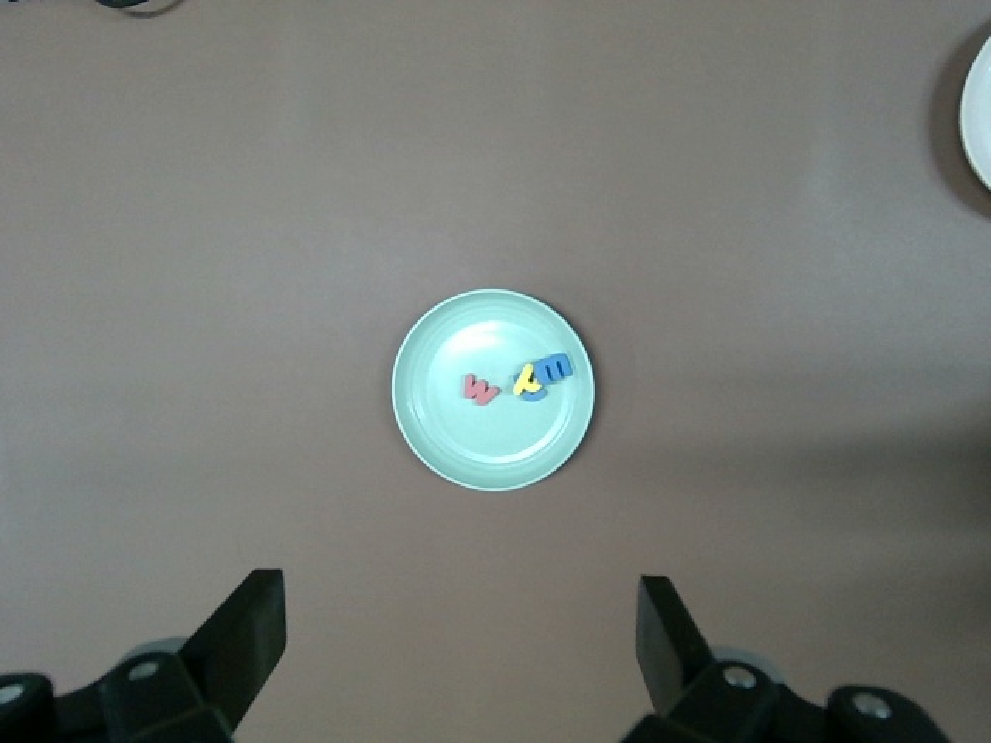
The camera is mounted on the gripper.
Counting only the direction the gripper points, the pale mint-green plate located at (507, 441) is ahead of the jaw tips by 0.445 m.
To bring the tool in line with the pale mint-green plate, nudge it right.
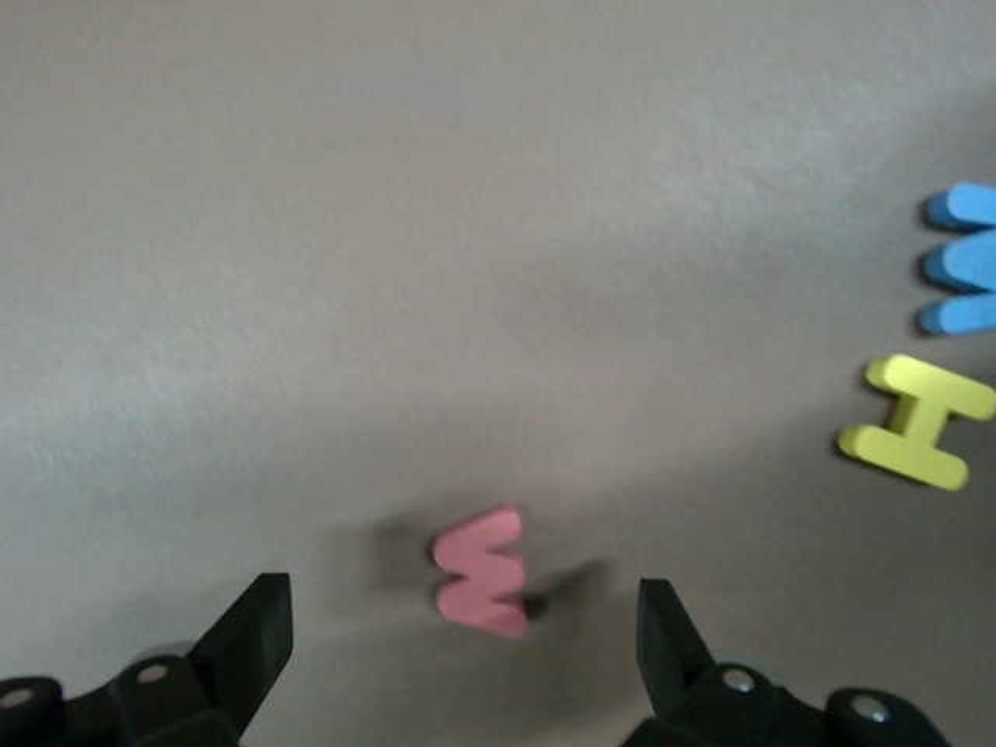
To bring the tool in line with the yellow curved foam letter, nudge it right.
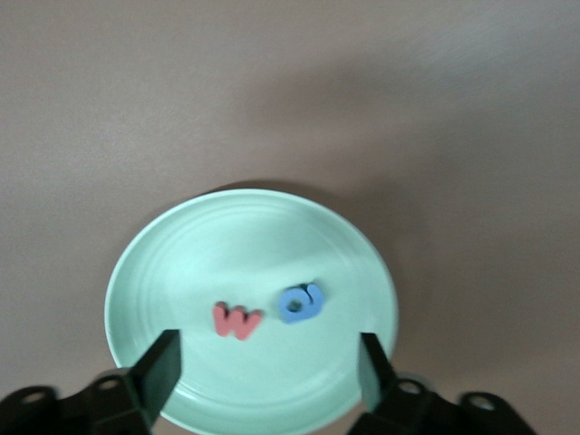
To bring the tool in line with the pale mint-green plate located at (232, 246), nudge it left.
